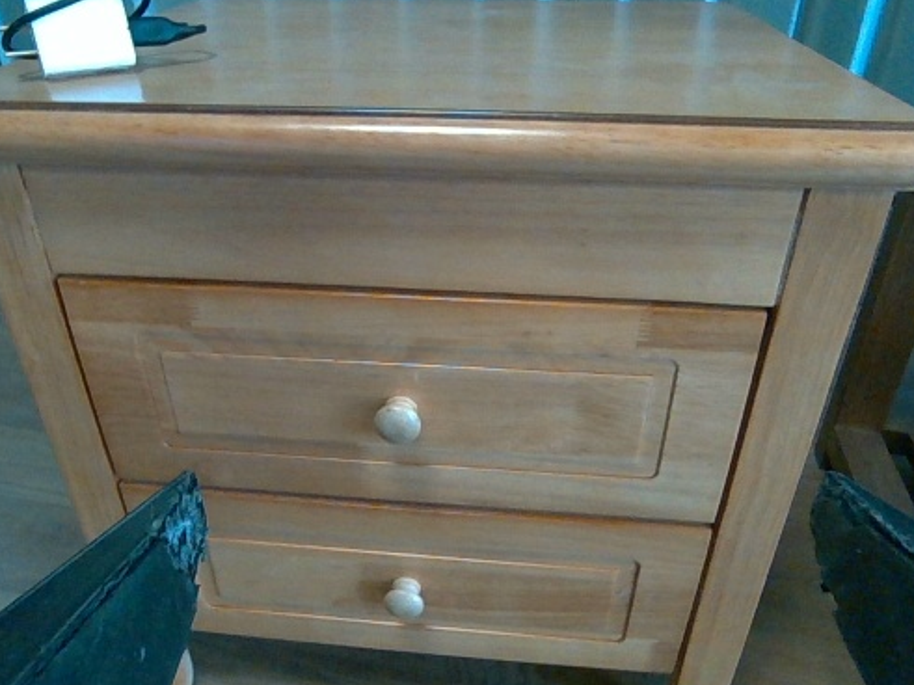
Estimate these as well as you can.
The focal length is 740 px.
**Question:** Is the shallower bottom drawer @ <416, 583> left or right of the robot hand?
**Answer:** Left

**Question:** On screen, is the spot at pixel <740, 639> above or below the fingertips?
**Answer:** Below

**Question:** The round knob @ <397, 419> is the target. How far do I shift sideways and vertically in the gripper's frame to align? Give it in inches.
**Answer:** Left: 1.1 in / down: 6.8 in

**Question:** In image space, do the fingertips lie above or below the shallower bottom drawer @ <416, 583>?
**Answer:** Above

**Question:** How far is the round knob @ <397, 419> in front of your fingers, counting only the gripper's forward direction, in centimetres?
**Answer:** About 24.2 cm

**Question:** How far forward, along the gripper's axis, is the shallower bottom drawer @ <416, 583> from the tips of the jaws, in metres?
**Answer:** About 0.263 m

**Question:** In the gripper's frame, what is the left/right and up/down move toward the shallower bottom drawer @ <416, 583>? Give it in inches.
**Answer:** Left: 0.8 in / down: 12.8 in

